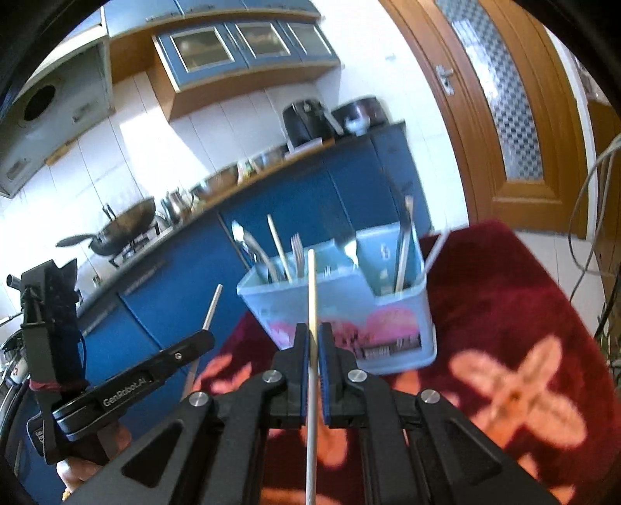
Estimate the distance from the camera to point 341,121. ~47.2 inches.
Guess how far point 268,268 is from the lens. ~11.5 inches.
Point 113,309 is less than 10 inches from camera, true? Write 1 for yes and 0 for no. 0
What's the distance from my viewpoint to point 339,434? ~7.7 inches.
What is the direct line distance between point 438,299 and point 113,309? ~29.9 inches.
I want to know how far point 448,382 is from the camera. ~7.6 inches.
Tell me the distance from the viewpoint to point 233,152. ~45.1 inches.
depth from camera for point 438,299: ~11.9 inches.
